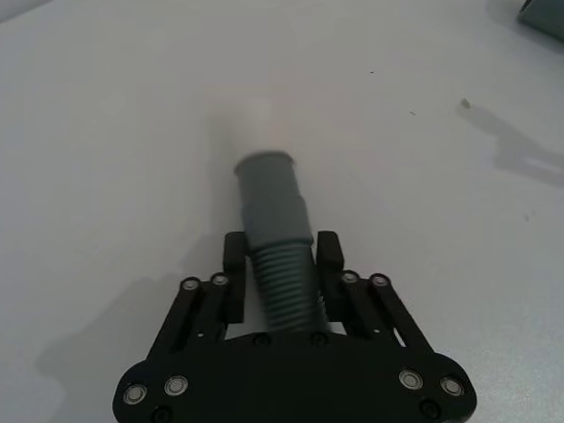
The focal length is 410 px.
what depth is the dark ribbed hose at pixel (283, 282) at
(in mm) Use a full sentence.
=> From the viewpoint of this photo, the dark ribbed hose at pixel (283, 282) is 156 millimetres away.
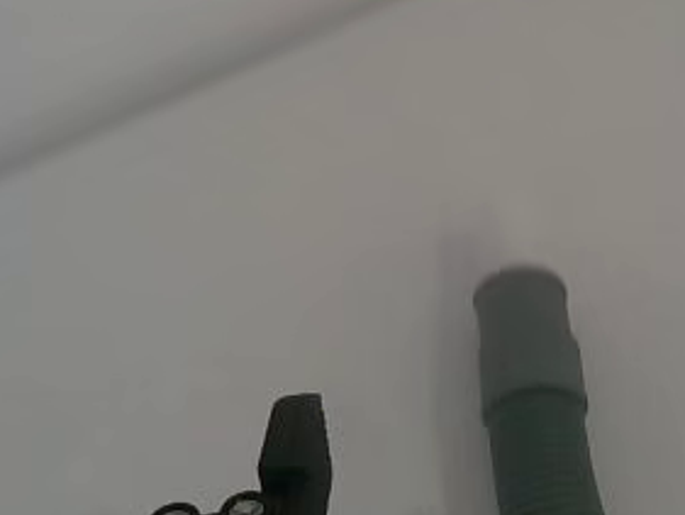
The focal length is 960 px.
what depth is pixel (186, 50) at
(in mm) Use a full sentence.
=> From the viewpoint of this photo, pixel (186, 50) is 334 millimetres away.
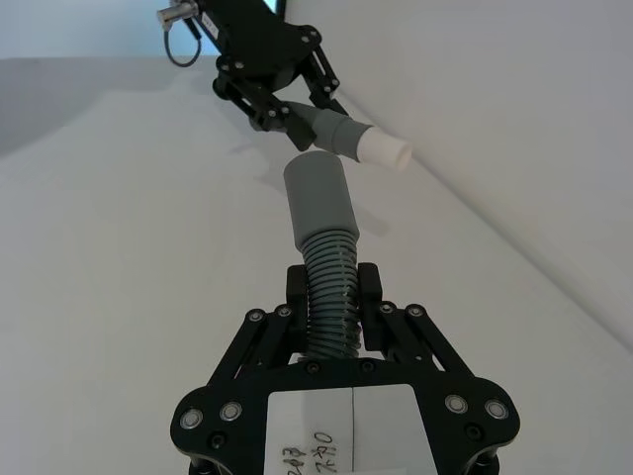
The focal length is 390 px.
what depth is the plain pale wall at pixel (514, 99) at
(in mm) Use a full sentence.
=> From the viewpoint of this photo, the plain pale wall at pixel (514, 99) is 402 millimetres away.
